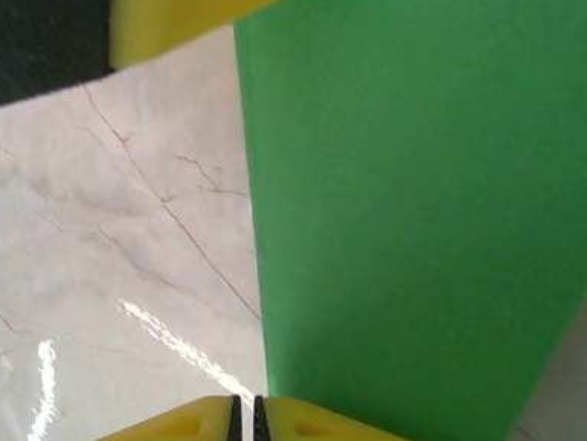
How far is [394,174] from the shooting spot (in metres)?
0.087

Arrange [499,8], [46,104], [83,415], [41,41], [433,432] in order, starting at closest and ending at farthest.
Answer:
[41,41], [499,8], [433,432], [46,104], [83,415]

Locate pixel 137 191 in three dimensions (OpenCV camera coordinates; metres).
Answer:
(-0.031, -0.006, 0.117)

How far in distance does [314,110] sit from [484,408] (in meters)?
0.050

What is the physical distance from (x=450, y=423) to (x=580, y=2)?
60mm

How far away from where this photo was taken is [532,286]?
3.20 inches

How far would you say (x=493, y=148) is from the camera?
0.259ft

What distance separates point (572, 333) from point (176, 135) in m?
0.070

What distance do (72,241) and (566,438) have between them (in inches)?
4.04

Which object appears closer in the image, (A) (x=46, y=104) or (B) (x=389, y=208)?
(B) (x=389, y=208)

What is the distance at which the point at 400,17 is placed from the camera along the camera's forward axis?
3.16 inches

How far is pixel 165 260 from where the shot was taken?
11.8 centimetres

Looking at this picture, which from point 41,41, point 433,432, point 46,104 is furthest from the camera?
point 46,104

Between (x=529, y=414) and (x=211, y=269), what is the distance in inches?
2.25

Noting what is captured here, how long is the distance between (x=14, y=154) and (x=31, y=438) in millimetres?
85

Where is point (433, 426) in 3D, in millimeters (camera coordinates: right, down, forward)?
(21, 31, 94)

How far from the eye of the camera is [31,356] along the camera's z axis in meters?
0.156

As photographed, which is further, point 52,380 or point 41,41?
point 52,380

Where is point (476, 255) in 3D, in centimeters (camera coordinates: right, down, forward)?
(2.5, 0.5, 8.4)

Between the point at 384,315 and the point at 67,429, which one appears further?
the point at 67,429

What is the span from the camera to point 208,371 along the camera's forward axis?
0.120 meters

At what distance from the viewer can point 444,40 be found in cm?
7.8

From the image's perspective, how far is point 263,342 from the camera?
110 millimetres
